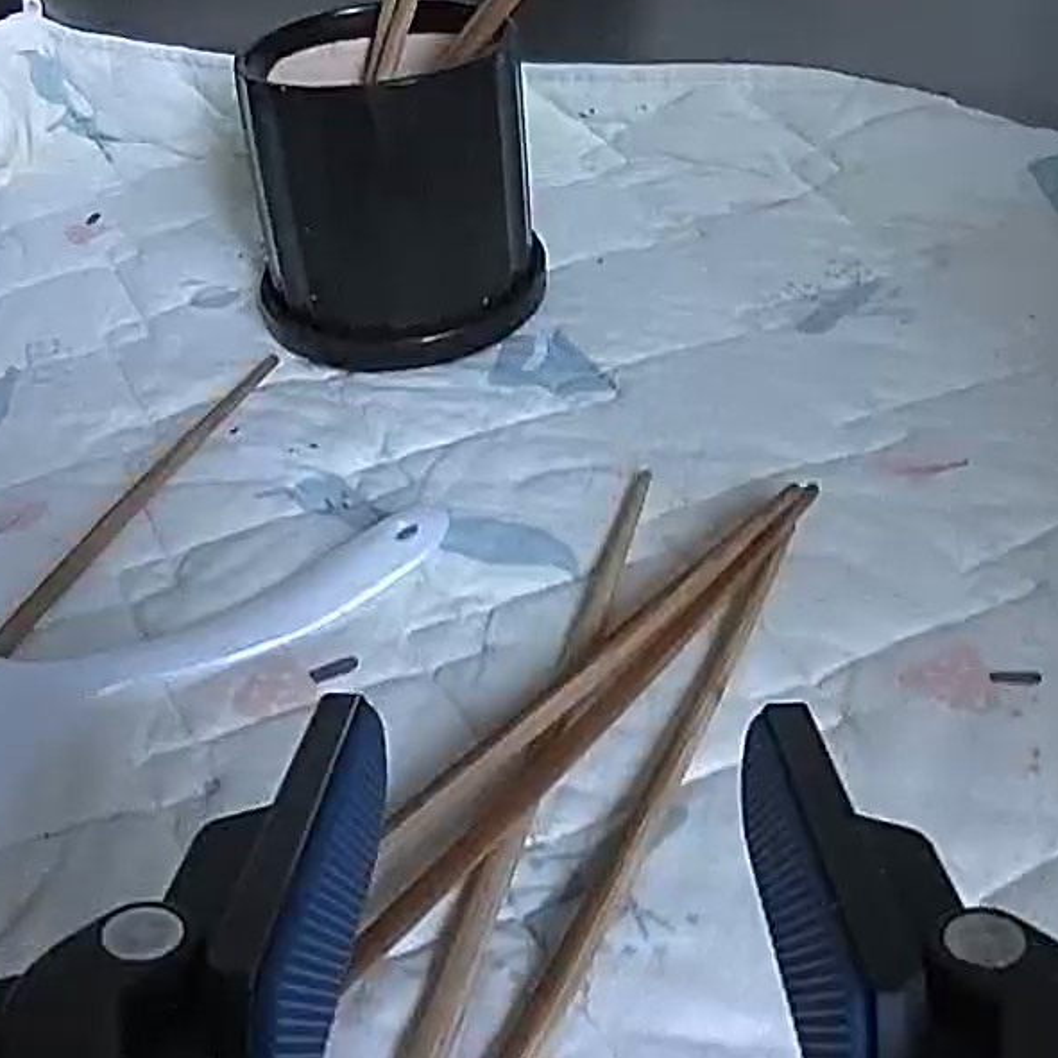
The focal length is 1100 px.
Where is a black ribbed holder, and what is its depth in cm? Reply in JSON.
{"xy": [394, 196], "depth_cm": 35.7}
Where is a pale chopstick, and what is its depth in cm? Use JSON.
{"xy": [86, 552], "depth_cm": 31.8}
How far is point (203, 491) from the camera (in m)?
0.343
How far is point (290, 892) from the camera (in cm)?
7.9
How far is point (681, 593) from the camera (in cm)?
28.2
